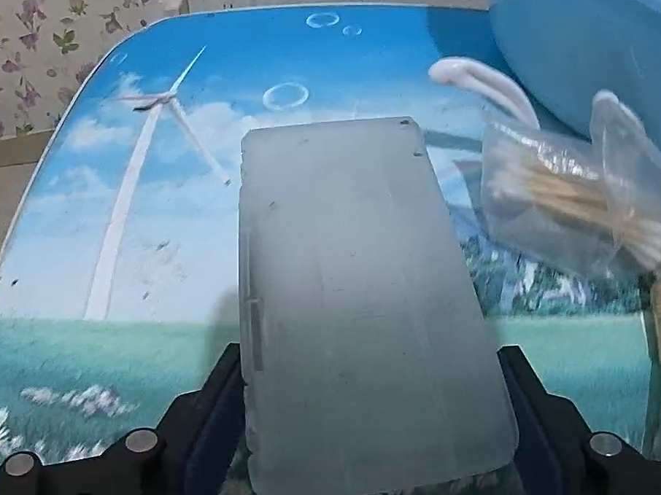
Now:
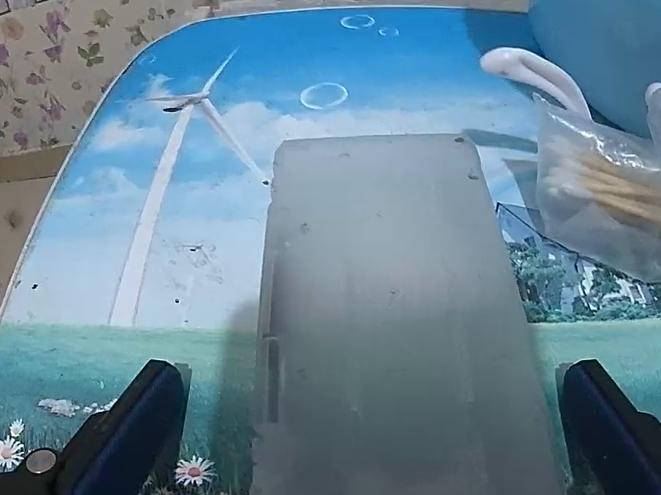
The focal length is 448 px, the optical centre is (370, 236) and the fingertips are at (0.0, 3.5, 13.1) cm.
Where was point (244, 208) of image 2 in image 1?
[206, 208]
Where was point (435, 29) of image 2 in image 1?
[397, 28]
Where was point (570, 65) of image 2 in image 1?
[522, 69]
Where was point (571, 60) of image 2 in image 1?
[524, 64]
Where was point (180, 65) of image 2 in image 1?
[150, 64]
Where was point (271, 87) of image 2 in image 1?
[236, 88]
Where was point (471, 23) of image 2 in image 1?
[433, 23]
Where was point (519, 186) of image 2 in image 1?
[467, 187]
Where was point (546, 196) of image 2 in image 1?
[489, 199]
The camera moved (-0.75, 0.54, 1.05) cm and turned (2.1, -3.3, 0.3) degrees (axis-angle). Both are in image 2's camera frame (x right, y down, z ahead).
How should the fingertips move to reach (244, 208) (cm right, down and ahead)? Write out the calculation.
Same point in image 1: (206, 208)
Lens distortion: too large to triangulate
Depth ≈ 15.3 cm
Right of the camera = (x - centre x) · depth / focal length = (244 - 370) · 15.3 / 448 = -4.3 cm
Down from the camera = (y - centre y) · depth / focal length = (208 - 236) · 15.3 / 448 = -1.0 cm
From the fingertips = (right, down, depth) - fingertips = (-4.3, -1.0, 15.3) - (0.0, 3.5, 13.1) = (-4.3, -4.5, 2.2) cm
Would the fingertips close on that exact spot? no
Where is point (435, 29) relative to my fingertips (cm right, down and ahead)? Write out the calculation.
Same point in image 1: (397, 28)
Lens distortion: too large to triangulate
Depth ≈ 23.8 cm
Right of the camera ≈ 3.8 cm
Down from the camera ≈ -12.0 cm
From the fingertips = (right, down, depth) - fingertips = (3.8, -12.0, 23.8) - (0.0, 3.5, 13.1) = (3.8, -15.5, 10.7) cm
Would the fingertips close on that exact spot? no
